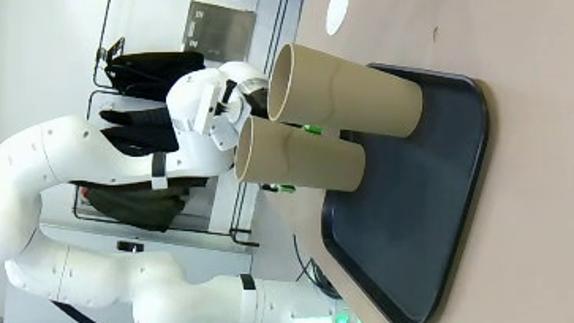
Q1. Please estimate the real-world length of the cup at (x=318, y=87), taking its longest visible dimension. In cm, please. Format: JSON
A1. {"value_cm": 17.0}

